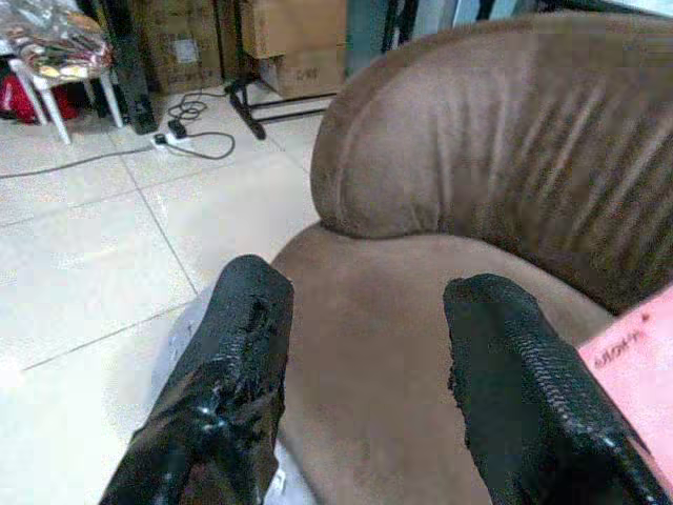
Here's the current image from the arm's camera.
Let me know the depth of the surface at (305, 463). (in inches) 20.2 inches
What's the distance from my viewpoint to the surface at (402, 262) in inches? 28.6 inches
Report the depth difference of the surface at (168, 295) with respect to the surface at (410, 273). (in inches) 17.8 inches
